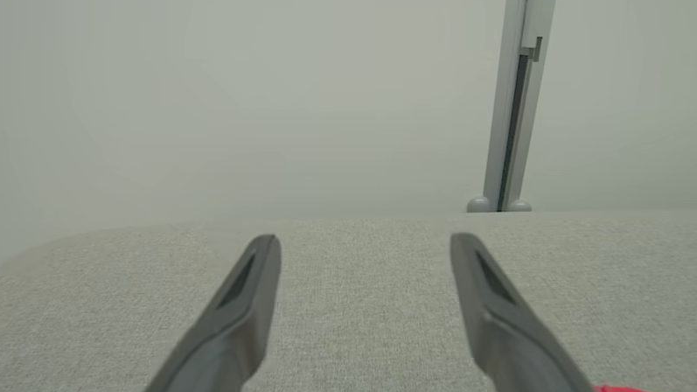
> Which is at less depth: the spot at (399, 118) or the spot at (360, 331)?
The spot at (360, 331)
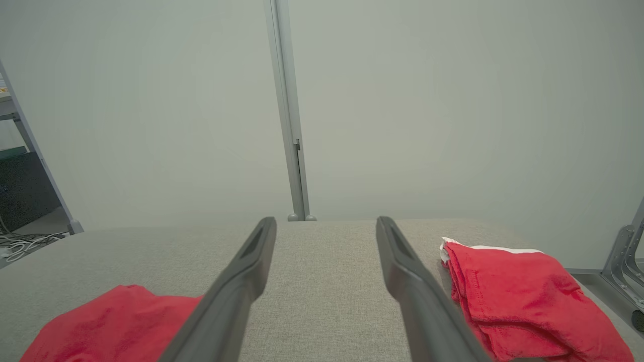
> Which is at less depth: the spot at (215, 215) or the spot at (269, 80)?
The spot at (269, 80)
